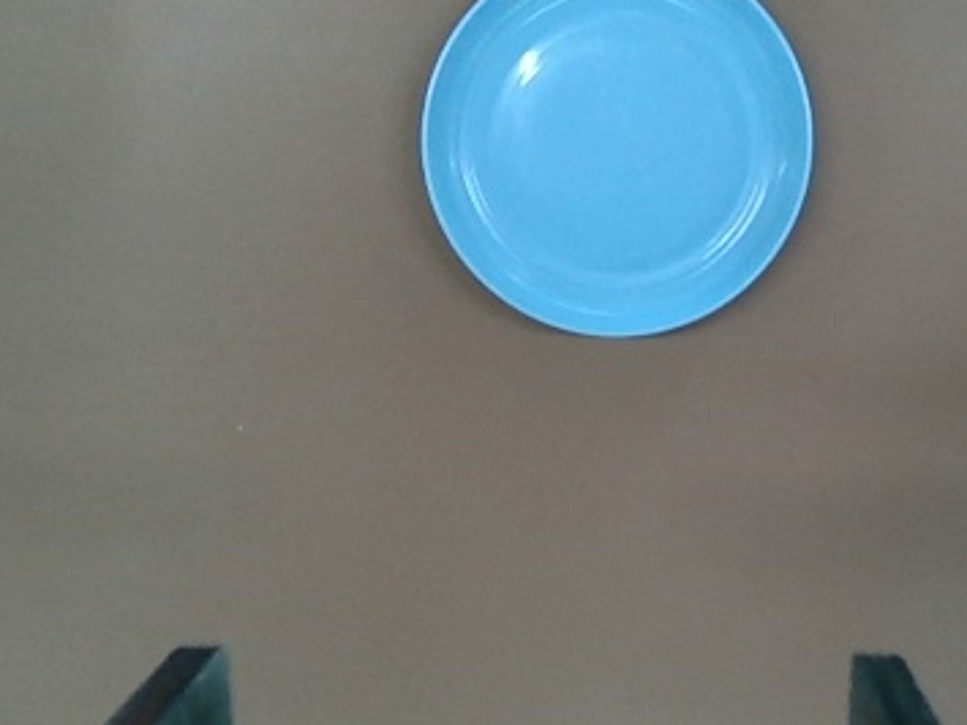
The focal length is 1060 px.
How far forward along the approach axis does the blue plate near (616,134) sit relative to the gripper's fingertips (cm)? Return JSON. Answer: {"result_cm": 40.4}
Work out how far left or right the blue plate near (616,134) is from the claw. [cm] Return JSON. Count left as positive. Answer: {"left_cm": -1.3}
